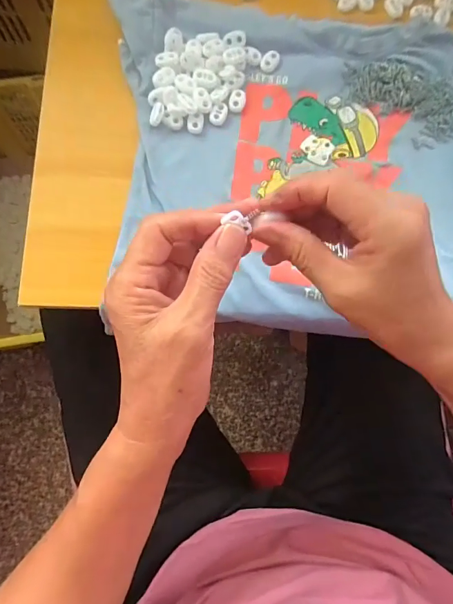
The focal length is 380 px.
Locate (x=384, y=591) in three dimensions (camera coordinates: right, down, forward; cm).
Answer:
(11.5, 21.0, 27.9)

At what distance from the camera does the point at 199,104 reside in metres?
0.35

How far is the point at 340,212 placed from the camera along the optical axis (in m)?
0.21

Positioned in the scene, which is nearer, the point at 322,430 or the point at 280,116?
the point at 280,116

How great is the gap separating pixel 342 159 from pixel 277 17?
0.16m

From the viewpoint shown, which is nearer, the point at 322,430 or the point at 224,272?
the point at 224,272

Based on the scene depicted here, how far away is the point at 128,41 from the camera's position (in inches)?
14.14

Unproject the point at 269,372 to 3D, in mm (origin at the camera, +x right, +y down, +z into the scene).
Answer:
(96, 156, 856)

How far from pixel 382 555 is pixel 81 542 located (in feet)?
0.84

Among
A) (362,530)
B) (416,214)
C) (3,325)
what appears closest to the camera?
(416,214)

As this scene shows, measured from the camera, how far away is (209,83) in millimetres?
357

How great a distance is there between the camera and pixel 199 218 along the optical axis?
0.21m

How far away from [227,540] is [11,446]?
0.64 meters

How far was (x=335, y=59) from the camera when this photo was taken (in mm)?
373

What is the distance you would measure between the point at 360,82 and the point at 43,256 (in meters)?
0.34

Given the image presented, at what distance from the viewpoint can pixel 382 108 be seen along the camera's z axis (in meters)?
0.37

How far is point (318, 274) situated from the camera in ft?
0.74

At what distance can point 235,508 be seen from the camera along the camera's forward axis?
0.41 metres

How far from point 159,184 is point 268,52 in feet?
0.56

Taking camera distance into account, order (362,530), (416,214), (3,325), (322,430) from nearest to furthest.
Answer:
(416,214) < (362,530) < (322,430) < (3,325)

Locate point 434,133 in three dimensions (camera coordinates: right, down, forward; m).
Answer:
(0.198, -0.161, 0.367)

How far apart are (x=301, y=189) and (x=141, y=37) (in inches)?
10.46
